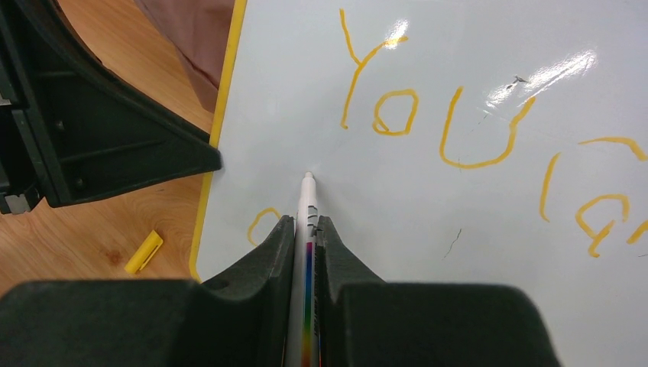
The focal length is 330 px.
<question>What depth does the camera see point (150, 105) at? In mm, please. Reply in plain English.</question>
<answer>The distance between the lens and point (150, 105) is 178 mm.</answer>
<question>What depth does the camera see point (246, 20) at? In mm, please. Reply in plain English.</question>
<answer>The distance between the lens and point (246, 20) is 168 mm.</answer>
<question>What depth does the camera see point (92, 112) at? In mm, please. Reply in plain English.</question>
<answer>The distance between the lens and point (92, 112) is 161 mm.</answer>
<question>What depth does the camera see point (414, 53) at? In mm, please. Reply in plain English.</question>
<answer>The distance between the lens and point (414, 53) is 154 mm.</answer>
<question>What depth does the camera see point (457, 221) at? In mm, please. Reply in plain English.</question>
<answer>The distance between the lens and point (457, 221) is 183 mm.</answer>
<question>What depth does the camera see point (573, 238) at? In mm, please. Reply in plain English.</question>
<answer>The distance between the lens and point (573, 238) is 168 mm.</answer>
